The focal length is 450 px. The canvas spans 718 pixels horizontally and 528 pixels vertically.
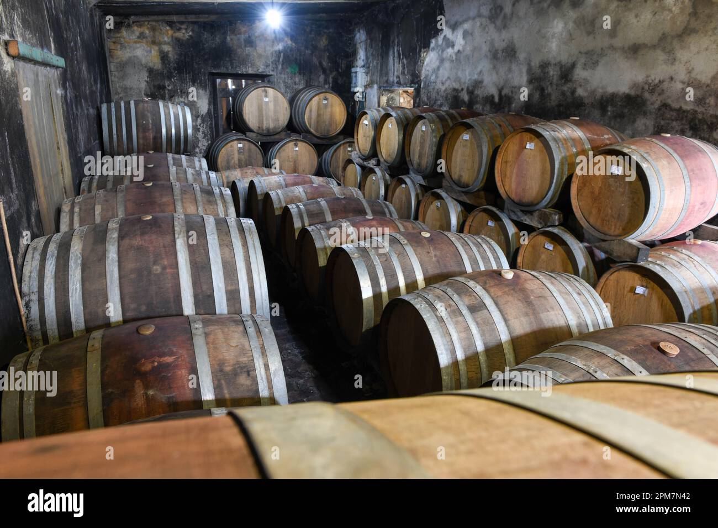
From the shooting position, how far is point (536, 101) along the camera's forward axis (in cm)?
613

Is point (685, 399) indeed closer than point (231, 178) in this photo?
Yes

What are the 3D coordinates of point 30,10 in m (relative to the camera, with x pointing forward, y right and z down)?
(3.79, -2.76, -2.12)

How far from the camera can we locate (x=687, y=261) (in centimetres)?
341

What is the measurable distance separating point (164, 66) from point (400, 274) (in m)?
9.51

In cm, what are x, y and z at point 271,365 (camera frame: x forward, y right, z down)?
(219, -42, 49)

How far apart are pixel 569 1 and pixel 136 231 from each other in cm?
563

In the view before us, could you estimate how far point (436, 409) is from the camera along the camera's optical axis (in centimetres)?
97

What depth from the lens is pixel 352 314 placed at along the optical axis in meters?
3.78

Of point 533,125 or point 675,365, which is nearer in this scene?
point 675,365

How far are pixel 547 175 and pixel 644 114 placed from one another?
1410mm

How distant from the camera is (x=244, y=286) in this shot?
291 centimetres

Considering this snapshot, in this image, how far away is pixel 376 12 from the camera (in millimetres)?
10391

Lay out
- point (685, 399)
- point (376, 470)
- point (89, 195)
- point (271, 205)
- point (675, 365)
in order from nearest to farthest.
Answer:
point (376, 470) < point (685, 399) < point (675, 365) < point (89, 195) < point (271, 205)

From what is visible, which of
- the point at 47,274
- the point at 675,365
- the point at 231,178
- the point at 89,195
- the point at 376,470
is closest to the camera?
the point at 376,470

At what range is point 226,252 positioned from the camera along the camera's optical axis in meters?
3.00

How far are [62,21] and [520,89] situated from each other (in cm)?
583

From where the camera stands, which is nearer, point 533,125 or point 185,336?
point 185,336

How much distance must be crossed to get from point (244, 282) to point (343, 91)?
10485 millimetres

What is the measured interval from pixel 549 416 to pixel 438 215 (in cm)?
538

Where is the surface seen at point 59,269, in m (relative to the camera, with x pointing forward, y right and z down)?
(2.66, -1.76, 0.03)

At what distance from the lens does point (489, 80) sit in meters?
7.05

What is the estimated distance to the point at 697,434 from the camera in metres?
0.85
